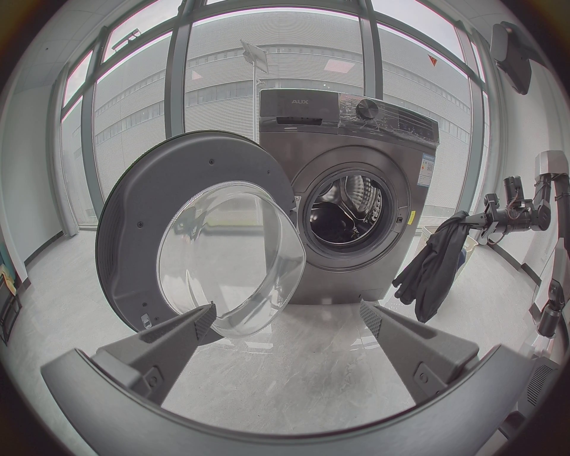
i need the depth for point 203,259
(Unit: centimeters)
Point 203,259 sits about 23.4 centimeters away.
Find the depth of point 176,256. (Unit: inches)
Close to 7.6 inches.
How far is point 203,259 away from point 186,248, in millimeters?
Just about 38 millimeters.
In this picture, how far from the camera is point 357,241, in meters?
It's about 0.587 meters away.
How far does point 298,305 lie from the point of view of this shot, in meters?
About 0.694 meters from the camera.
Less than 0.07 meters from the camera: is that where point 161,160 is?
No.
